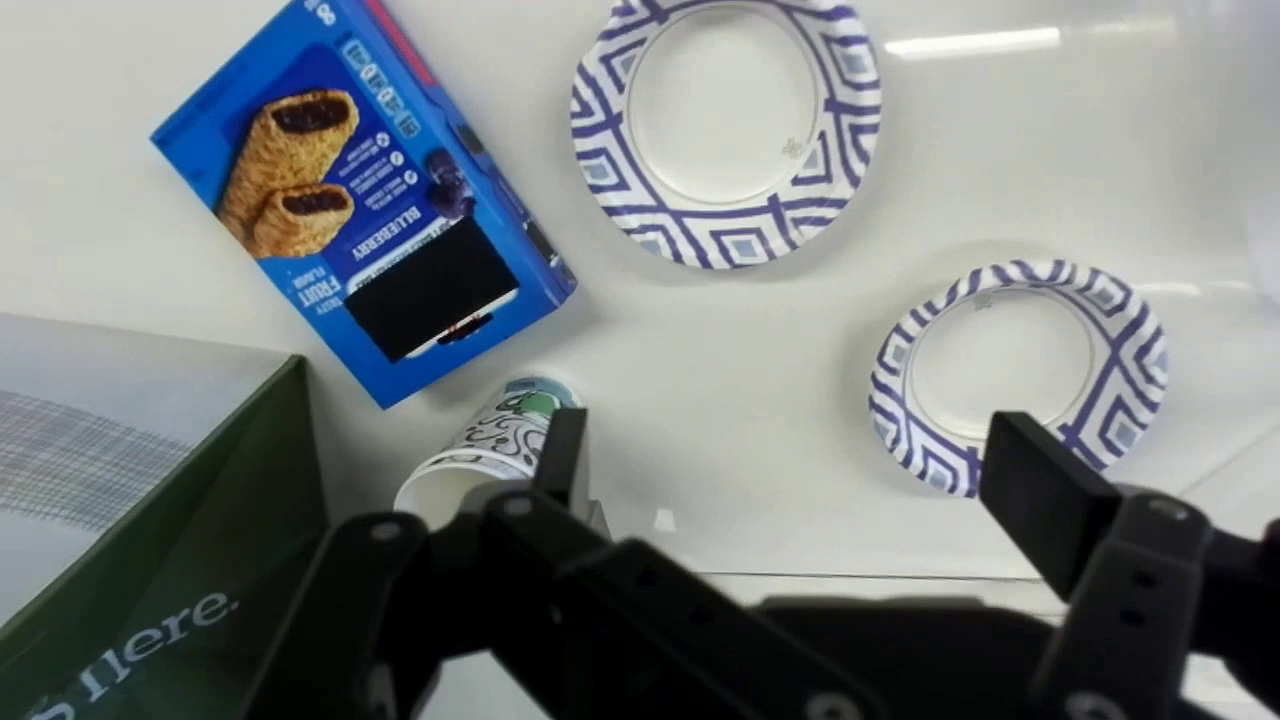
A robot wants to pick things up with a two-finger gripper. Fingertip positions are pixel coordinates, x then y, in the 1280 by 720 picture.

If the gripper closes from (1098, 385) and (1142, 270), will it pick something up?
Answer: No

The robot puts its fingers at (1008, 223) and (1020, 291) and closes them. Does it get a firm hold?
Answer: Yes

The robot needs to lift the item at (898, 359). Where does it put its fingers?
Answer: [[1058, 326], [1152, 280]]

